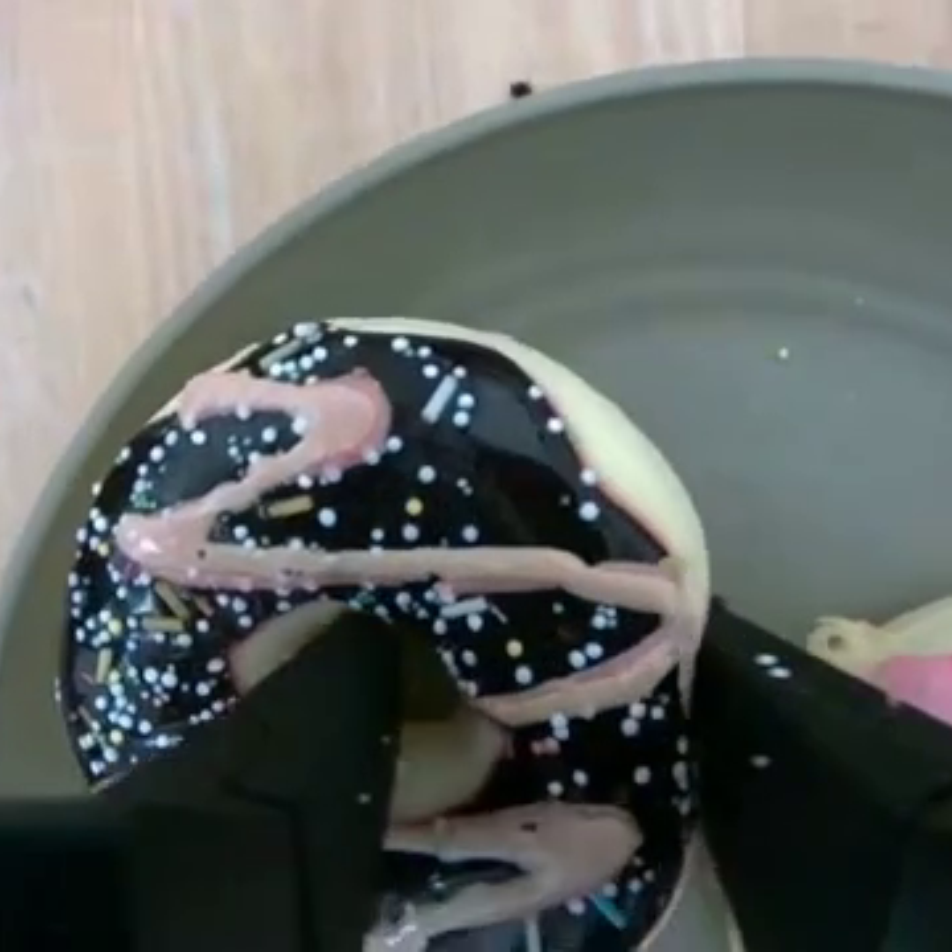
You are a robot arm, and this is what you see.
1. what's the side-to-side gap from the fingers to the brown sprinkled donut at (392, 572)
1.7 cm to the left
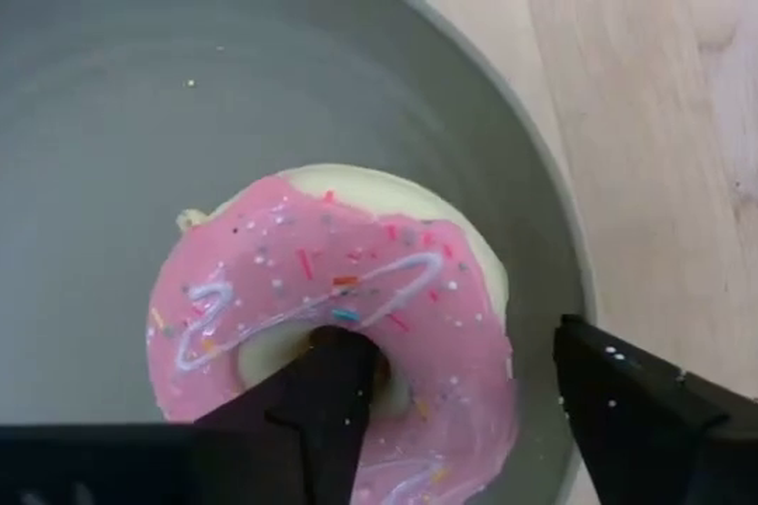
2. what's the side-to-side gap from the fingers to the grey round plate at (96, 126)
9.4 cm to the left
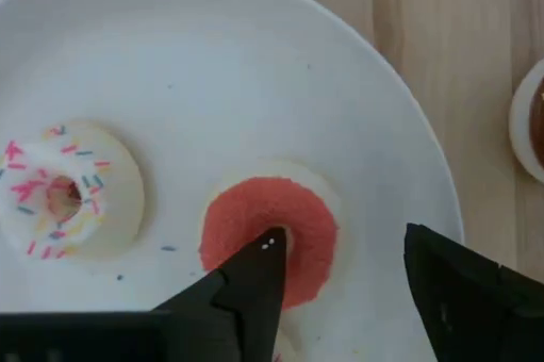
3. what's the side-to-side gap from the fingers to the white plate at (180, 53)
5.5 cm to the left
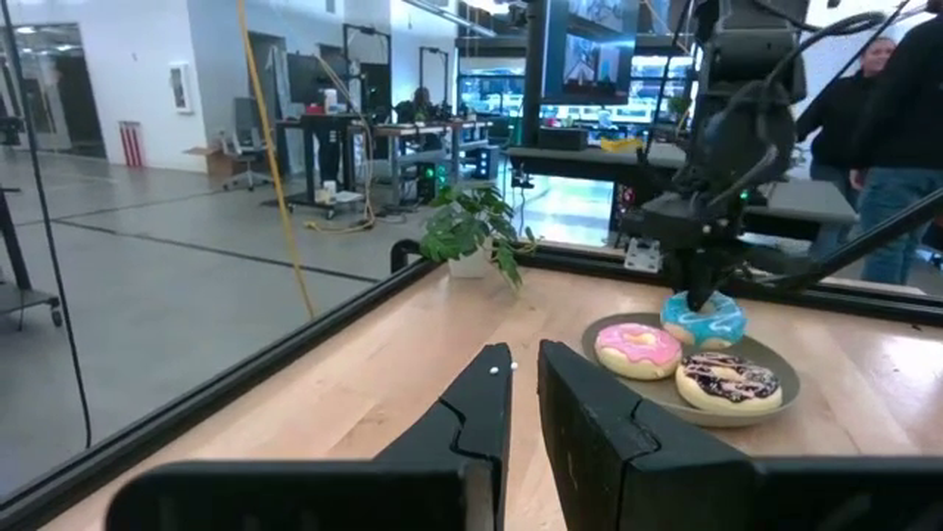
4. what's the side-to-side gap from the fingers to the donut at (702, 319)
21.2 cm to the right
